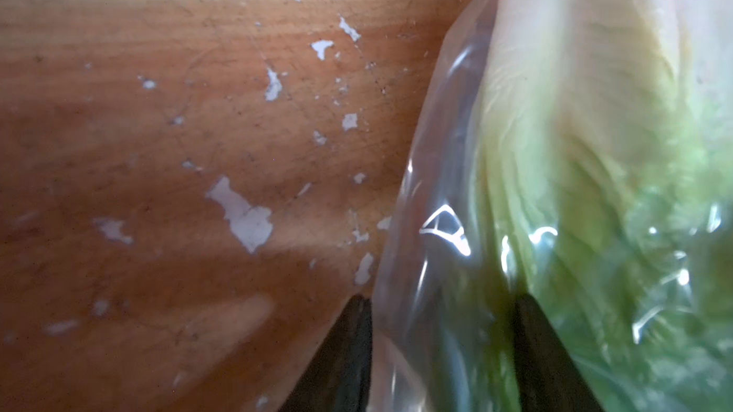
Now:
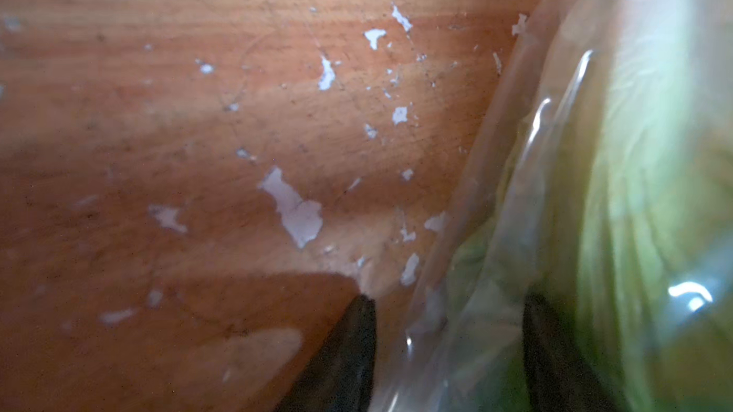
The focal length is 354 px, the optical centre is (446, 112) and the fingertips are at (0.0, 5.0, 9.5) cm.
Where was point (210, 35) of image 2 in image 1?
[152, 52]
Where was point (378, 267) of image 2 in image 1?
[331, 268]
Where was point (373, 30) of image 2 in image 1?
[320, 41]
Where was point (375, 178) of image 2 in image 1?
[325, 182]
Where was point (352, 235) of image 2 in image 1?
[303, 239]
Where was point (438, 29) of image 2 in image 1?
[387, 37]
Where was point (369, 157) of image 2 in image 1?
[319, 163]
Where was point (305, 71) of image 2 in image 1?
[251, 83]
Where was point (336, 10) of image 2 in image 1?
[282, 24]
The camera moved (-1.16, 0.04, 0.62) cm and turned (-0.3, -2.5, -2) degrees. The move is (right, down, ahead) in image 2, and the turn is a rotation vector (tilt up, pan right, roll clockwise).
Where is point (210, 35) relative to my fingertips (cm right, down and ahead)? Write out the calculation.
Same point in image 1: (152, 52)
Lens distortion: small
Corrected for the turn = (152, 52) rotated by (0.3, 2.5, 2) degrees = (179, 43)
Parallax in x = 179 - 210 = -31 px
Pixels from centre = 179 - 446 = -267 px
Depth = (focal length * move right - pixels from centre * move ahead) / parallax = (354 * (-1.16) - (-267) * 0.62) / (-31) = (-410.64 - (-165.54)) / (-31) = -245.1 / (-31) = 7.9 cm
Right of the camera = (x - centre x) * depth / focal length = (210 - 446) * 7.9 / 354 = -5.3 cm
Down from the camera = (y - centre y) * depth / focal length = (35 - 112) * 7.9 / 354 = -1.7 cm
From the fingertips = (right, down, depth) - fingertips = (-5.3, -1.7, 7.9) - (0.0, 5.0, 9.5) = (-5.3, -6.7, -1.6) cm
Is that point where the fingertips would close? no
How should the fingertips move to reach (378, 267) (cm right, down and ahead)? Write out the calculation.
Same point in image 1: (331, 268)
Lens distortion: small
Corrected for the turn = (331, 268) rotated by (0.3, 2.5, 2) degrees = (343, 260)
Parallax in x = 343 - 378 = -35 px
Pixels from centre = 343 - 446 = -103 px
Depth = (focal length * move right - pixels from centre * move ahead) / parallax = (354 * (-1.16) - (-103) * 0.62) / (-35) = (-410.64 - (-63.86)) / (-35) = -346.78 / (-35) = 9.9 cm
Right of the camera: about -1.9 cm
Down from the camera: about 4.1 cm
From the fingertips = (right, down, depth) - fingertips = (-1.9, 4.1, 9.9) - (0.0, 5.0, 9.5) = (-1.9, -0.9, 0.4) cm
Is that point where the fingertips would close? maybe
